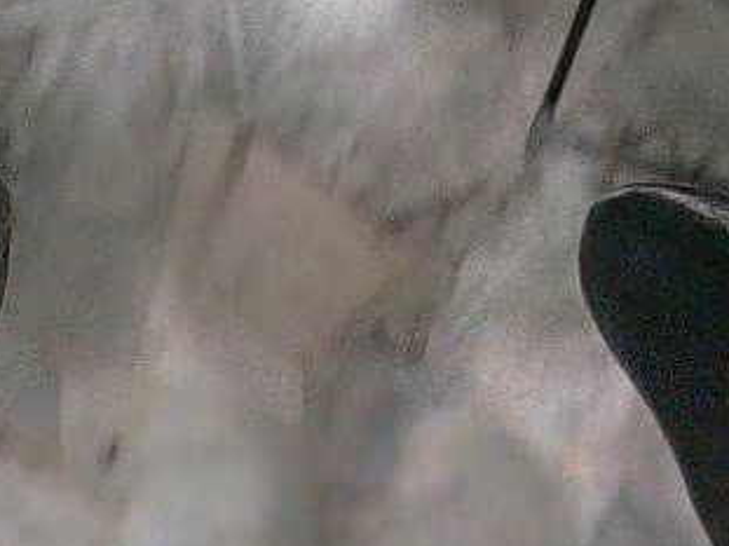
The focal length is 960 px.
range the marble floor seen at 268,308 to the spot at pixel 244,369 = 8.2 centimetres
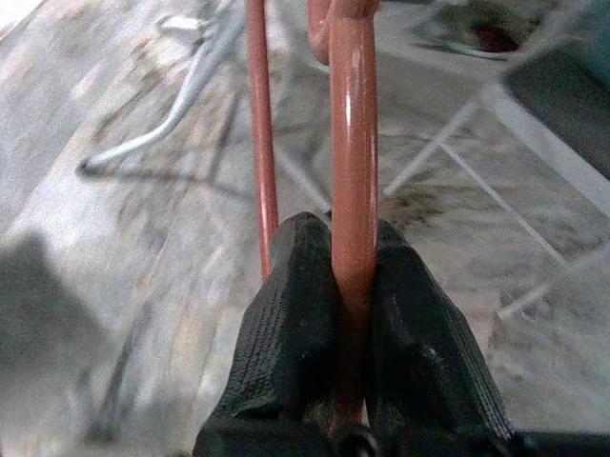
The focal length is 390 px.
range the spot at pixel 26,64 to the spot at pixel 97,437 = 93.4 centimetres
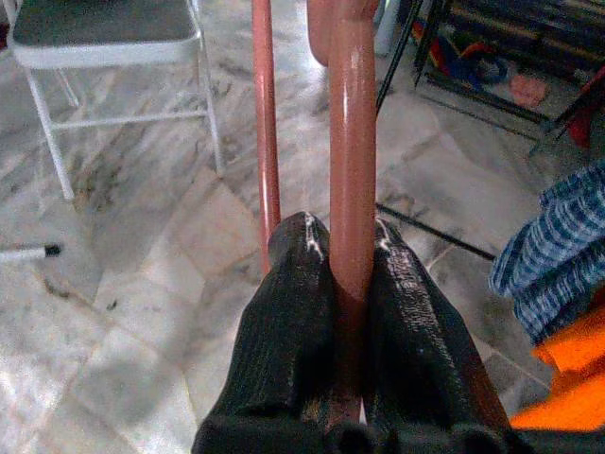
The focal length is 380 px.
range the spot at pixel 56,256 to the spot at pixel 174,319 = 34.2 centimetres
